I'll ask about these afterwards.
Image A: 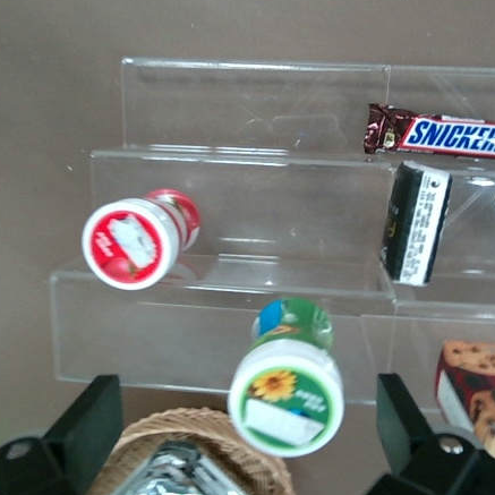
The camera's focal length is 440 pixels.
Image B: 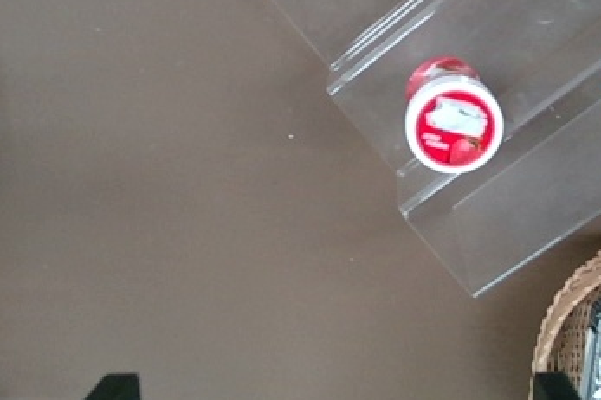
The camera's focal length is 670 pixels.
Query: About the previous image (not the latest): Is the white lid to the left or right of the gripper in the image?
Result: Left
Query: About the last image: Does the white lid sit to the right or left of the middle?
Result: Right
